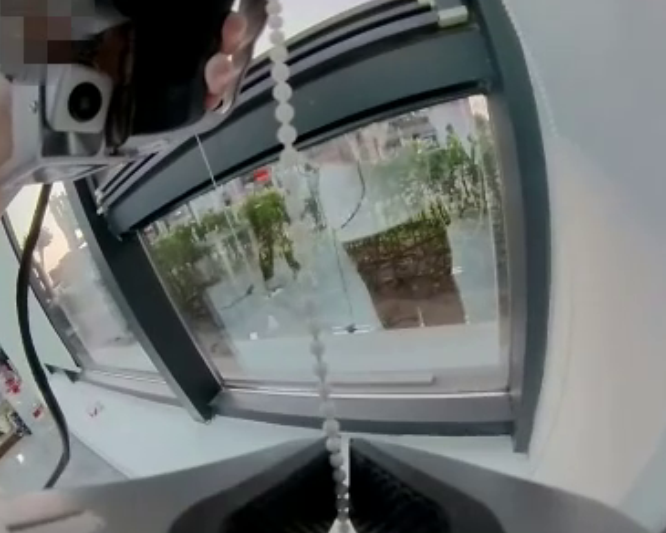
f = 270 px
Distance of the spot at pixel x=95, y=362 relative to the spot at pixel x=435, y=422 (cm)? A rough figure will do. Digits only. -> 222
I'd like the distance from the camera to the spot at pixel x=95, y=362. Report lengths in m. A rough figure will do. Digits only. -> 1.57
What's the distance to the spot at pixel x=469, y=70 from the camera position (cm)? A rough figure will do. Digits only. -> 28
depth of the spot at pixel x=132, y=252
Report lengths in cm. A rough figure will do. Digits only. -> 68
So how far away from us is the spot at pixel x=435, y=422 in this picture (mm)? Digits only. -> 500
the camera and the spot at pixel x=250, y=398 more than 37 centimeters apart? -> yes
